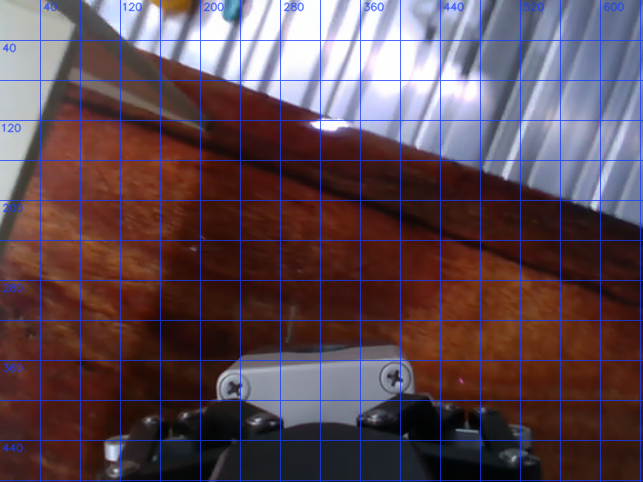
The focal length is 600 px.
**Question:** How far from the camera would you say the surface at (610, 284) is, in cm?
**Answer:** Roughly 50.6 centimeters from the viewpoint.

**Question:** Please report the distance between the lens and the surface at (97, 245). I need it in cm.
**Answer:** 51.2 centimeters or so.

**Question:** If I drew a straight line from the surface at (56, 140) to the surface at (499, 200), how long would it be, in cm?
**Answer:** About 37.5 centimeters, straight-line.

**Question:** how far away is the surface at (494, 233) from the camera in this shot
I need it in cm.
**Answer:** Roughly 50.7 centimeters from the viewpoint.

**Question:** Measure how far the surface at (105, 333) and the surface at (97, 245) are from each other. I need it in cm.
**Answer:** Somewhere around 7.4 centimeters.

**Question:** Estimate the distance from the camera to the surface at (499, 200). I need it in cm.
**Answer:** I'd estimate 50.7 centimeters.

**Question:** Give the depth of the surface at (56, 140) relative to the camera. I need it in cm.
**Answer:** About 51.4 centimeters.

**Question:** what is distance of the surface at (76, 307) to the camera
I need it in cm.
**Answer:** Maybe 51.2 centimeters.

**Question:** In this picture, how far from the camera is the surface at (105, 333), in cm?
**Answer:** I'd say 51.2 centimeters.

